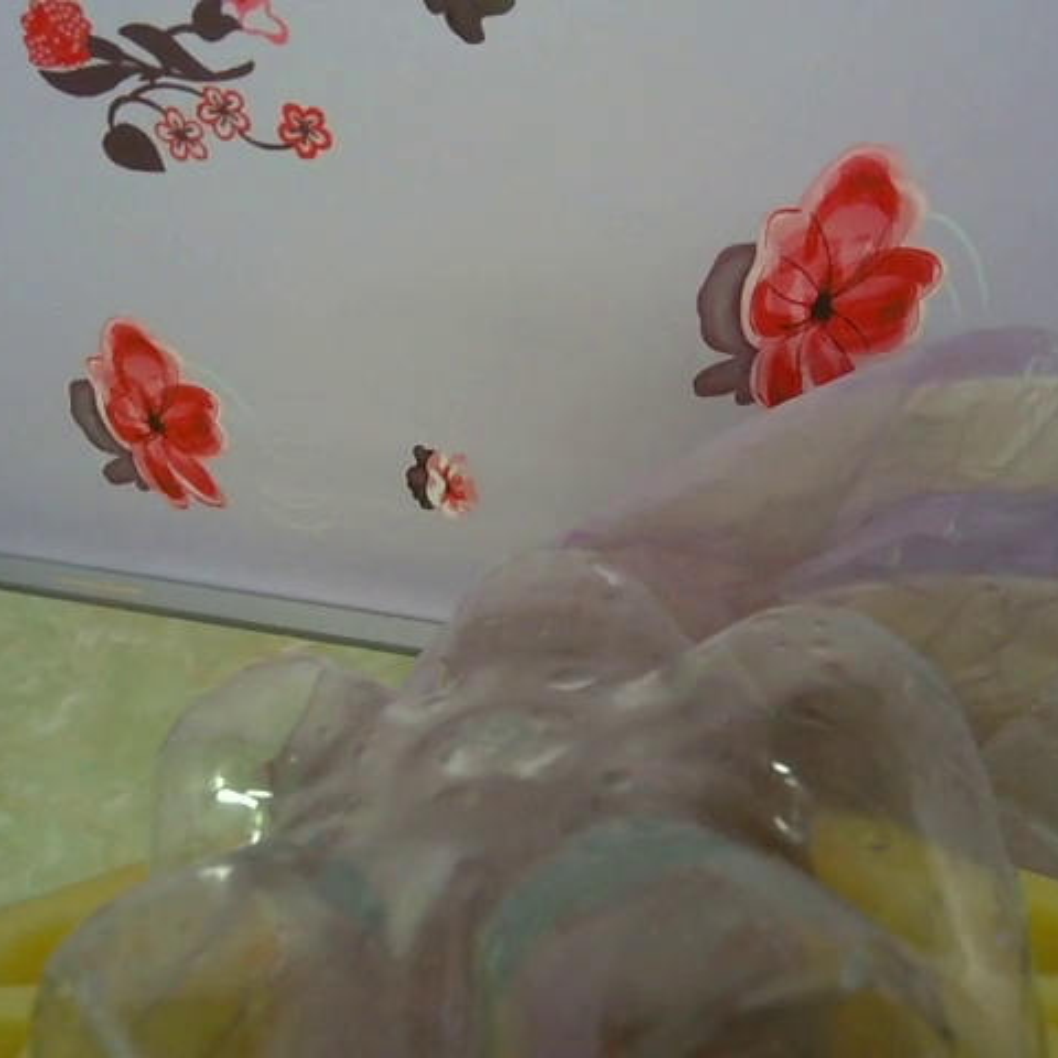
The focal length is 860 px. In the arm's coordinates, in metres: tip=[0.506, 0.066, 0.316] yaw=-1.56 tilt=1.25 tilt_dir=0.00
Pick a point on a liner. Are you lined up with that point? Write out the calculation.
Liner: at (1006, 508)
Where the gripper would land, going straight down: (542, 866)
Gap right in the picture ≈ 0.100 m
Gap up in the picture ≈ 0.090 m
Picture right, in the arm's axes = (cos(yaw), sin(yaw)) = (cos(-1.56), sin(-1.56)) = (0.011, -1.000)
Picture up, in the arm's axes = (-sin(yaw), cos(yaw)) = (1.000, 0.011)
Move = gap right * picture right + gap up * picture up = 0.100 * (0.011, -1.000) + 0.090 * (1.000, 0.011) = (0.091, -0.099) m
New position = tip + move = (0.506, 0.066) + (0.091, -0.099) = (0.597, -0.033) m
Distance to move = sqrt(0.091^2 + (-0.099)^2) = 0.134 m
Lined up (within 0.02 m)? 0.134 >= 0.02, so no
